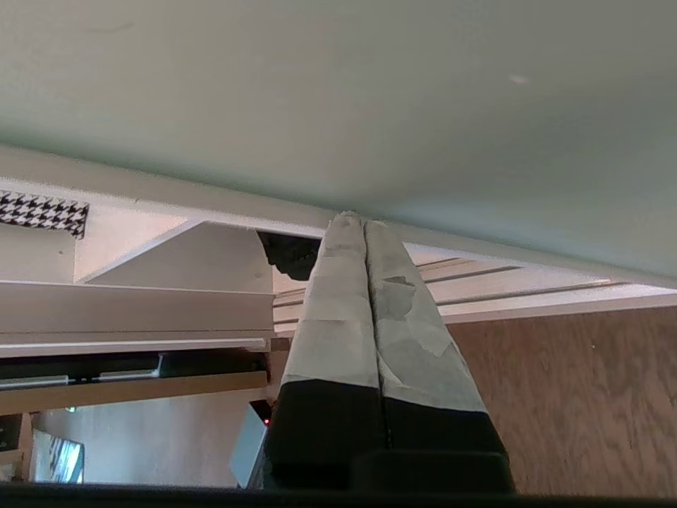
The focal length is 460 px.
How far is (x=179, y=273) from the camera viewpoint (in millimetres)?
992

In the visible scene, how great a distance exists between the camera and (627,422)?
64.6 centimetres

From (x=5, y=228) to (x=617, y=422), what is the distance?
1044 millimetres

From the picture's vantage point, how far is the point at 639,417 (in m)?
0.637

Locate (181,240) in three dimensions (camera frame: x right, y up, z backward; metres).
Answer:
(-0.355, 0.029, -1.005)

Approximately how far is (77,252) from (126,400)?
0.367m

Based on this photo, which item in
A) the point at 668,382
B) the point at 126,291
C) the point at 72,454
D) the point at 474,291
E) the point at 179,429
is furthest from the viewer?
the point at 72,454

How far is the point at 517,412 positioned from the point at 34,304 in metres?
0.878

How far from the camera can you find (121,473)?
2.059 m

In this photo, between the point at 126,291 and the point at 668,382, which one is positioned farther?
the point at 126,291

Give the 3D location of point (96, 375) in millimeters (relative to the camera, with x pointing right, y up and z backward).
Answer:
(-561, -281, -1014)

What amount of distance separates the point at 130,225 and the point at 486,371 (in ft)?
2.068

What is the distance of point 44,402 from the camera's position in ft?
2.882

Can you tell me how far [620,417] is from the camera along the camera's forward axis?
2.141ft

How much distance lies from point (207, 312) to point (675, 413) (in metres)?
0.866

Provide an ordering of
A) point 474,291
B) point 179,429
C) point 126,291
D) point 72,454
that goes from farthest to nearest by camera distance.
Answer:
point 72,454
point 179,429
point 126,291
point 474,291

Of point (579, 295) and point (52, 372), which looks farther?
point (52, 372)

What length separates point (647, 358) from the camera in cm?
63.8

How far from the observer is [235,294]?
109.8cm

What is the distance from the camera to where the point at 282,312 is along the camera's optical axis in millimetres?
1132

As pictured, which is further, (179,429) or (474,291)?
(179,429)

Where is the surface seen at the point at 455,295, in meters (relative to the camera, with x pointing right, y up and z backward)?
(0.198, -0.072, -0.782)

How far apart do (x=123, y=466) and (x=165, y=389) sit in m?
1.378
